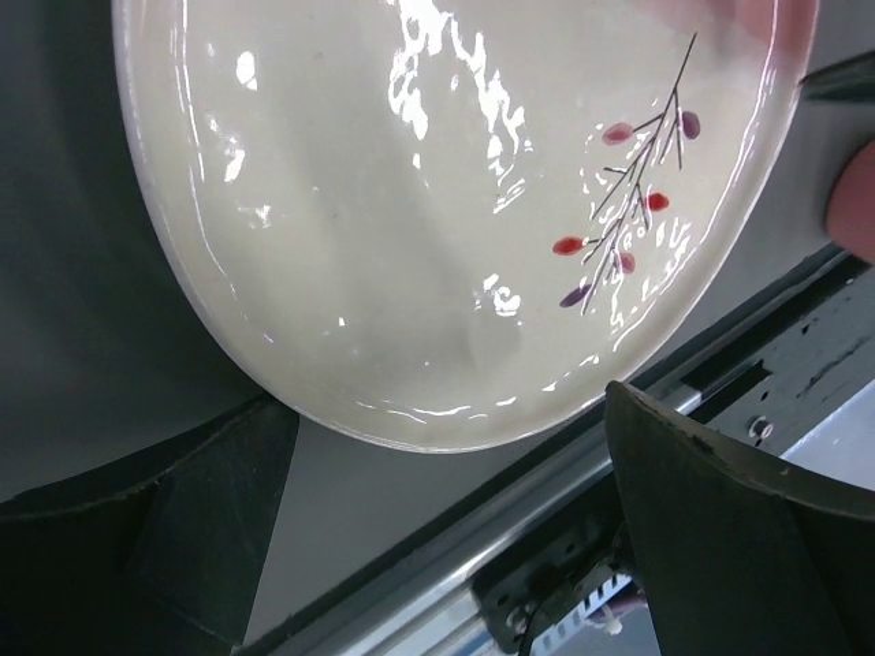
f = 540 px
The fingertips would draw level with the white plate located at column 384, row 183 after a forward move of 25 mm.
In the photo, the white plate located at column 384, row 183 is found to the left of the gripper.
